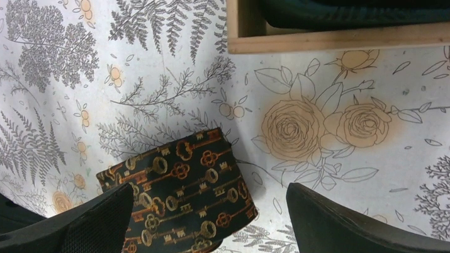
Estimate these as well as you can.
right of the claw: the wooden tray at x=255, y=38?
Yes.

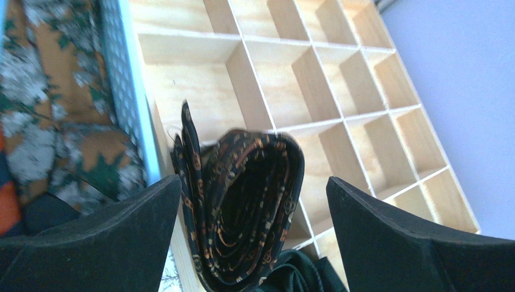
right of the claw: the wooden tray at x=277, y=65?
Yes.

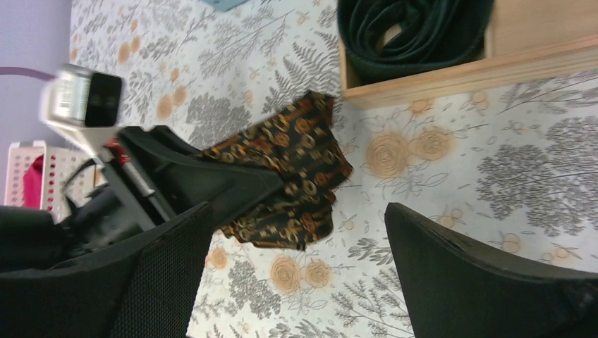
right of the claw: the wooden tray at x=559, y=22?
Yes.

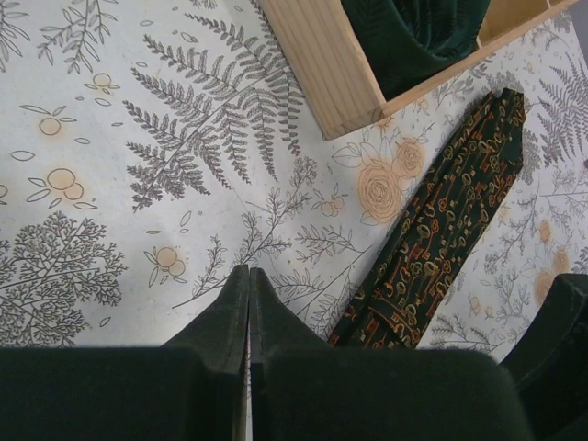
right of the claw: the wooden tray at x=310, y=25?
Yes.

